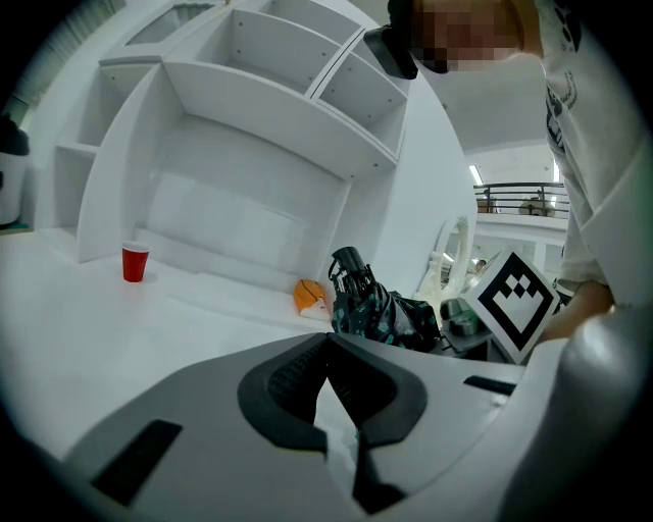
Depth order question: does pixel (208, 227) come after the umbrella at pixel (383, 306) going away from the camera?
yes

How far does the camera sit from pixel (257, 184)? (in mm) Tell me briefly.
The distance from the camera to pixel (257, 184) is 487 millimeters.

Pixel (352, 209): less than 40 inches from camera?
yes

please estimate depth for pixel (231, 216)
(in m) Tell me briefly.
From where the picture was taken, pixel (231, 216) is about 0.471 meters away.

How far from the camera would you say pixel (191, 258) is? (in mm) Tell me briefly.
The distance from the camera to pixel (191, 258) is 428 millimeters.

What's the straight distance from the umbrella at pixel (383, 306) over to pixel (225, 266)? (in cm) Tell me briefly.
As the crow flies, the umbrella at pixel (383, 306) to pixel (225, 266) is 53.8 centimeters.

